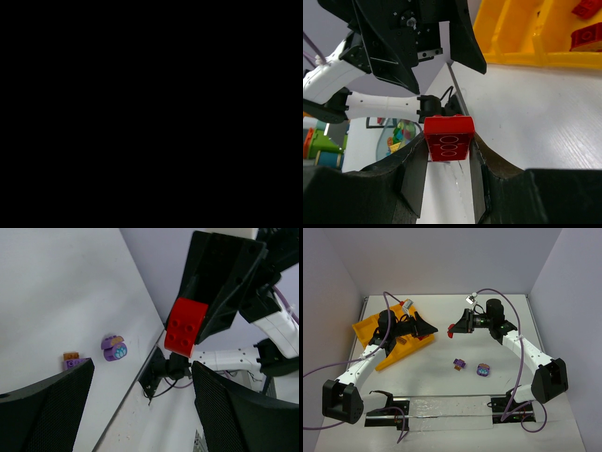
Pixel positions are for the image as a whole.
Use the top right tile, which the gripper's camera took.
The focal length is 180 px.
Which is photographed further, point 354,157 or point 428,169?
point 354,157

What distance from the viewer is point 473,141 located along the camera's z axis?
116mm

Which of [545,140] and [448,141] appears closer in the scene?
[448,141]

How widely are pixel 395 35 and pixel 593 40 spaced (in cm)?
30.7

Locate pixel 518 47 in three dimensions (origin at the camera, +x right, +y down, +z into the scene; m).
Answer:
(0.163, -0.164, 0.472)

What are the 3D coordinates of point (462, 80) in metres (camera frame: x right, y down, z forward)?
(0.025, -0.109, 0.668)

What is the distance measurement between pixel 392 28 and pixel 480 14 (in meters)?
0.390

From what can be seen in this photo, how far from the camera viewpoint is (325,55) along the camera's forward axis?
630 millimetres

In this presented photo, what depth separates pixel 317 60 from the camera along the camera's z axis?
1.195ft

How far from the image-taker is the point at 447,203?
595 millimetres

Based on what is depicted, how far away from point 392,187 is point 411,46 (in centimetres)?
19.9

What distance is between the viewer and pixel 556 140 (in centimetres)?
34.7

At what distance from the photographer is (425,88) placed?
0.887m

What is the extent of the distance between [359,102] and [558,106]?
1.565ft

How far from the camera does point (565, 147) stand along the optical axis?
13.03 inches

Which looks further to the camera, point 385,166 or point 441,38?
point 441,38

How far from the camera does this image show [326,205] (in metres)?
0.036

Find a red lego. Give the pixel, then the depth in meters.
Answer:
(449, 138), 0.127 meters
